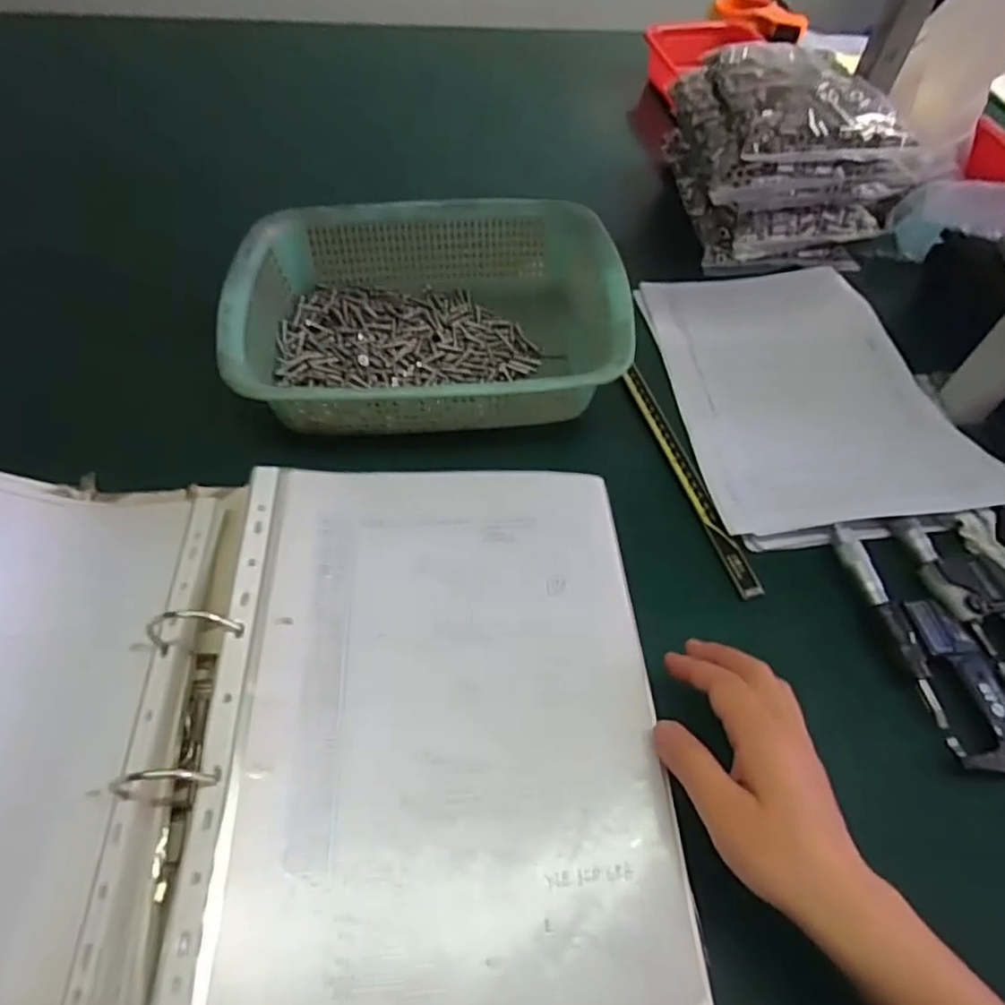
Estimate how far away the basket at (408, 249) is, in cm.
53.0
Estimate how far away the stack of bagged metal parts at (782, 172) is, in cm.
64.5
